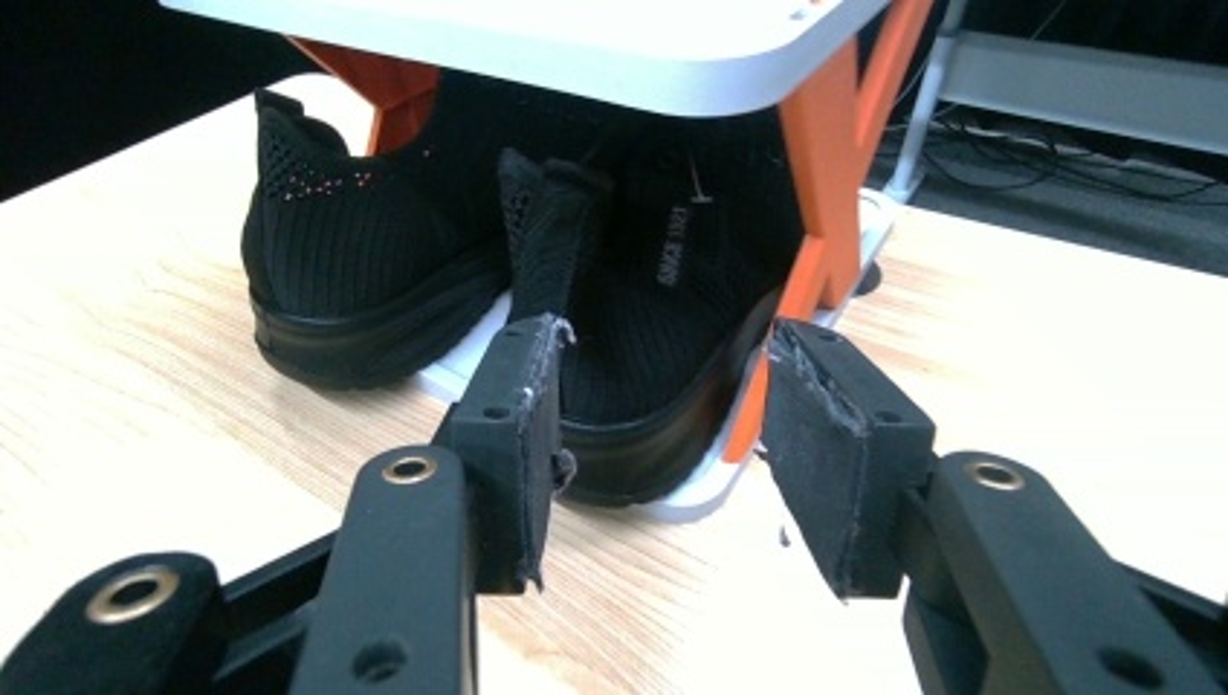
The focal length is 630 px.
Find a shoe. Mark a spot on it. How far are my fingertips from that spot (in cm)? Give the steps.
Where the fingertips would meet: at (662, 383), depth ≈ 11.2 cm
Shoe: at (670, 273), depth ≈ 24.2 cm
Forward = object depth − fingertip depth = 24.2 − 11.2 = 13.0 cm
Right of the fingertips ≈ 1.3 cm
Down from the fingertips ≈ -3.5 cm
Straight-line distance = √(forward² + right² + down²) = √(13.0² + 1.3² + (-3.5)²) = 13.5 cm
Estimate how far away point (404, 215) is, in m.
0.26
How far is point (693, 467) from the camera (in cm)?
24.1
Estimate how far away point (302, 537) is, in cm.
24.6
